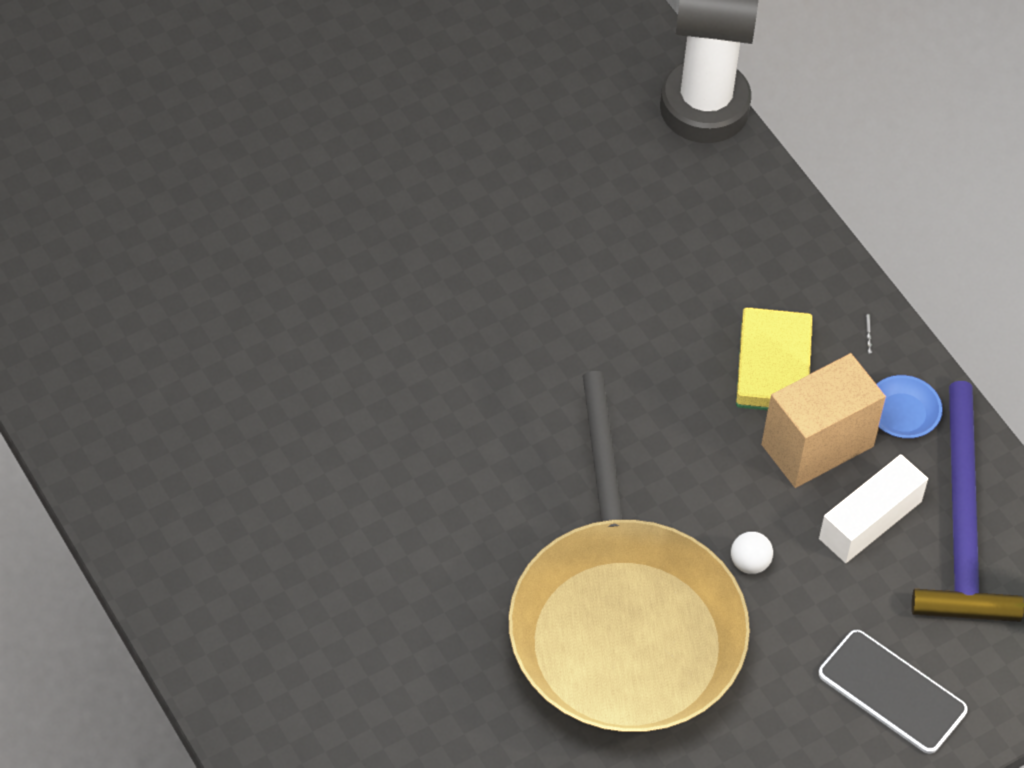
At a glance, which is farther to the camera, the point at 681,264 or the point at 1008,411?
the point at 1008,411

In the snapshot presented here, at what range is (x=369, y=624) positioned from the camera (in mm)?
2959

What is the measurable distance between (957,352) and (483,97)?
1.05 m

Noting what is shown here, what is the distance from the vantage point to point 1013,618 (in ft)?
9.73

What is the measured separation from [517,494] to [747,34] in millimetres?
563

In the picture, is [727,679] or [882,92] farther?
[882,92]

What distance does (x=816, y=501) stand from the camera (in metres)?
3.06

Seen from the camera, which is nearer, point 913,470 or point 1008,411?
point 913,470

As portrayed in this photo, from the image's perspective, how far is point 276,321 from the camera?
3.16 m

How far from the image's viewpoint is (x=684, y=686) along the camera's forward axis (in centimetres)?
292.6

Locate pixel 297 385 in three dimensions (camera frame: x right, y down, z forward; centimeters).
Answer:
(-22.8, 0.2, 311.6)

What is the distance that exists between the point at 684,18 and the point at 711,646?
2.266 feet

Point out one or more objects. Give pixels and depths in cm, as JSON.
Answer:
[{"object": "phone", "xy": [893, 691], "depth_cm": 292.5}, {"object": "block", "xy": [873, 508], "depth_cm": 299.7}]

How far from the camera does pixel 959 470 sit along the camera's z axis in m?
3.05

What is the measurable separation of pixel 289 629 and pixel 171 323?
399 millimetres

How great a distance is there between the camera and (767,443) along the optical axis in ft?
10.09

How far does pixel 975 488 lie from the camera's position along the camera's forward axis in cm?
304.7

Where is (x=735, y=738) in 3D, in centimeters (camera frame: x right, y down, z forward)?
(22.1, 35.1, 290.0)
